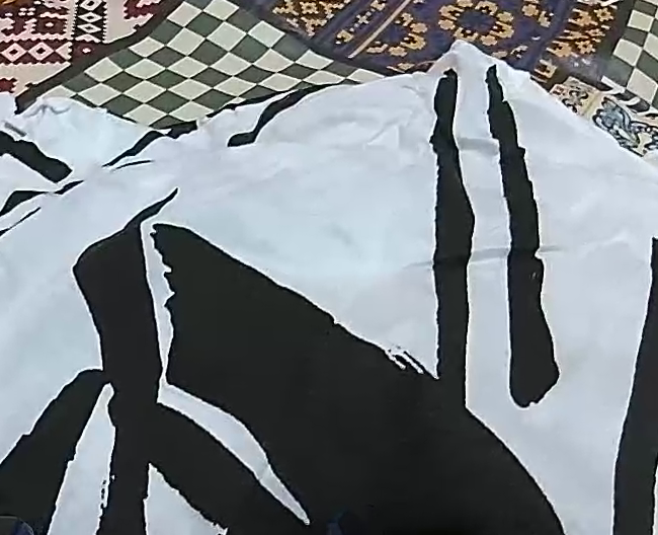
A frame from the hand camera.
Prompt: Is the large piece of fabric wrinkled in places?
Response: Yes, the fabric has some creases and folds.

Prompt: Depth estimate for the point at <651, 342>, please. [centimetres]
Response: 13.0 cm

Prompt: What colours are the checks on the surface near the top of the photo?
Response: Dark green and cream

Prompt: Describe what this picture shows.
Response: A white cloth with bold black brushstroke-like shapes is spread over a surface covered in several different patterns, including checks and florals.

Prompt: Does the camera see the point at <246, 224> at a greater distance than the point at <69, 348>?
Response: yes

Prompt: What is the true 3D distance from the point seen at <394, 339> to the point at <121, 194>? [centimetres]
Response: 9.1 cm

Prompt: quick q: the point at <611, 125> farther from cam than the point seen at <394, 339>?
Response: yes

